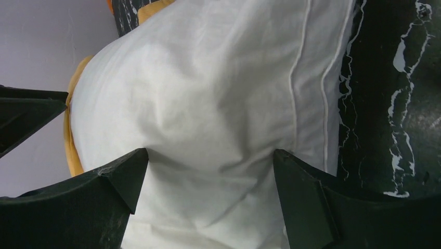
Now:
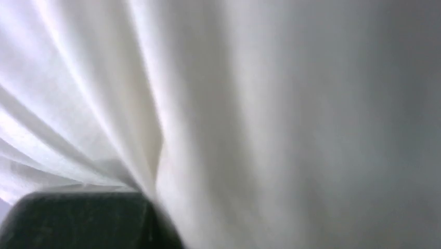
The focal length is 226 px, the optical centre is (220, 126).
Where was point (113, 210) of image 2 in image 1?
on the gripper
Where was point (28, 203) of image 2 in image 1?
on the gripper
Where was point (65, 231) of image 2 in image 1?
on the gripper
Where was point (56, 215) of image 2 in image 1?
on the gripper
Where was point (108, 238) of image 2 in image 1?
on the gripper
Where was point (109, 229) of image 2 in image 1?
on the gripper
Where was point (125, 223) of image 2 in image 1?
on the gripper
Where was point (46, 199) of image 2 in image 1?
on the gripper
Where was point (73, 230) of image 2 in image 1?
on the gripper
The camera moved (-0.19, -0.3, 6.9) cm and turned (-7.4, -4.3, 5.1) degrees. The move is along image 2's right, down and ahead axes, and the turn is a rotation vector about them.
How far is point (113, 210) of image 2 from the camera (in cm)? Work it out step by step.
Match in image 1: it moves with the camera, so can't triangulate
Depth ≈ 3.2 cm
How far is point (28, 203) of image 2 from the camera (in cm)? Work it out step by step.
Match in image 1: it moves with the camera, so can't triangulate
Depth ≈ 3.2 cm
